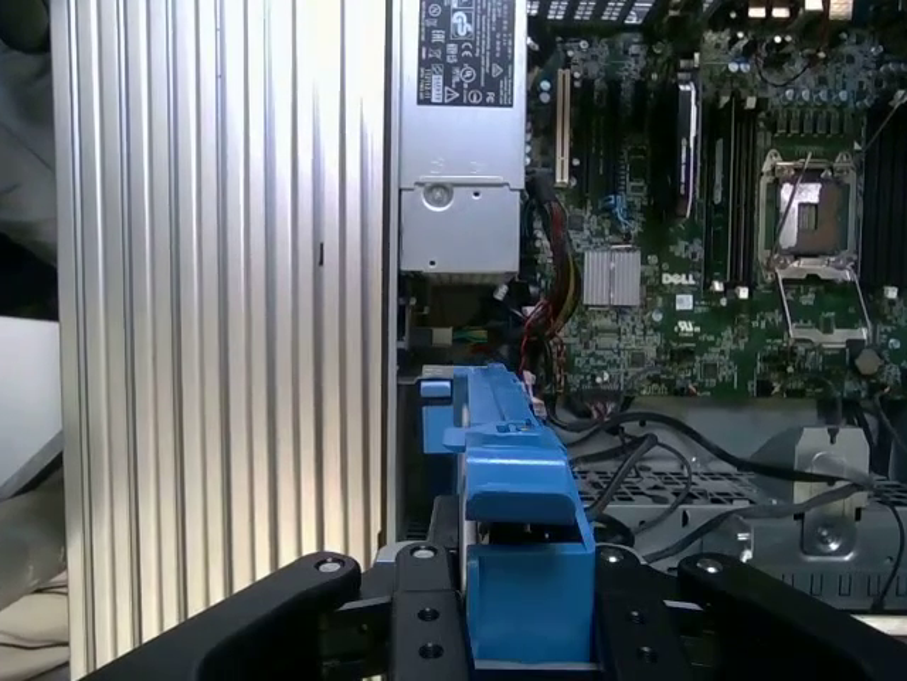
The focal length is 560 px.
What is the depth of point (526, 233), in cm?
42.4
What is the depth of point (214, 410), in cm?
45.9
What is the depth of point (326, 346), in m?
0.464
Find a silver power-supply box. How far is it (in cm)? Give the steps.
Location: (464, 46)
Endpoints: (399, 139), (523, 141)
Apparent span = sqrt((523 - 399)^2 + (141 - 139)^2) = 124 px
Real span ≈ 6.4 cm
Depth = focal length * real span / apparent span = 560 * 6.4 / 124 = 28.9 cm
